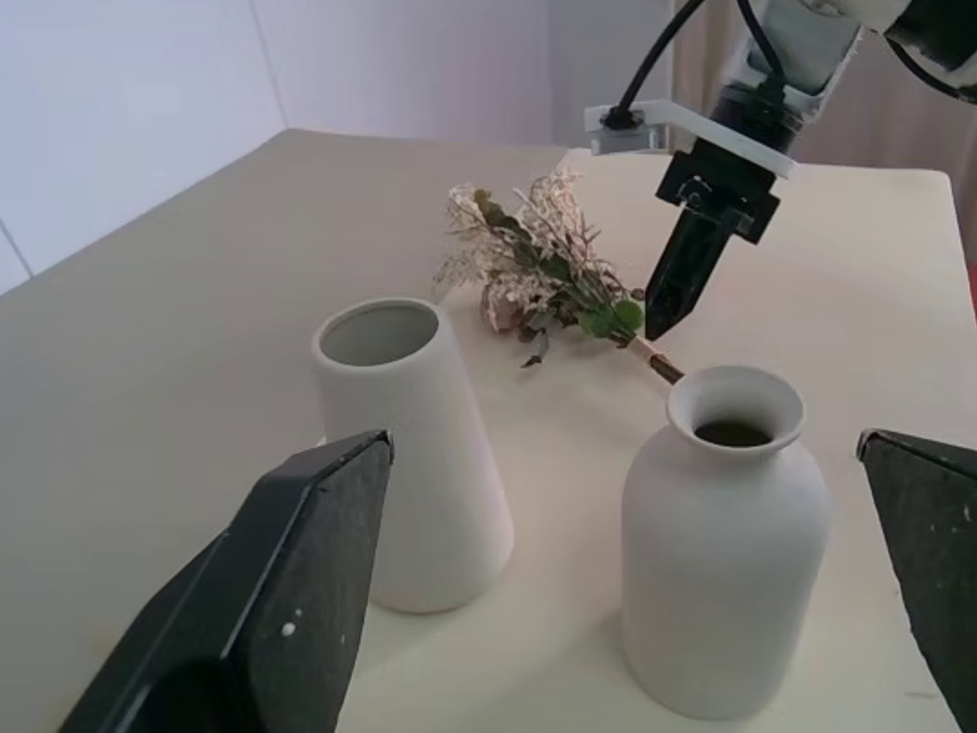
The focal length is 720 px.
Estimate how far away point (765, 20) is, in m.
0.364
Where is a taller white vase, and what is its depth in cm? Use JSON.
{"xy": [388, 365], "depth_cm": 26.5}
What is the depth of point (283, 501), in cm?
7.4
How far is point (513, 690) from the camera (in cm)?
30.9
